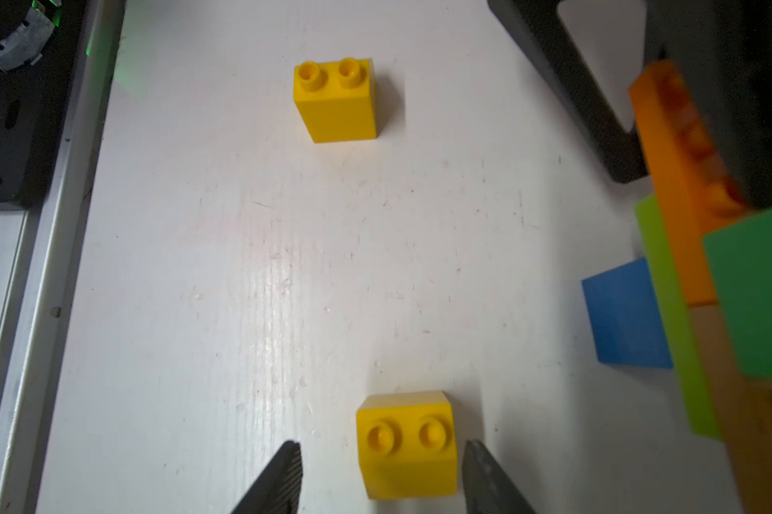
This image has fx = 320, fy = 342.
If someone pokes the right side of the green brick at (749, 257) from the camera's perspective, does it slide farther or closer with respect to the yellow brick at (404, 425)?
closer
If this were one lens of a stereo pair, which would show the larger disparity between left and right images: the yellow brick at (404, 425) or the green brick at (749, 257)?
the green brick
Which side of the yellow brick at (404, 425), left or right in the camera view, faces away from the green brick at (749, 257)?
left
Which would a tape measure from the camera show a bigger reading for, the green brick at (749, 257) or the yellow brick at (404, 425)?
the yellow brick
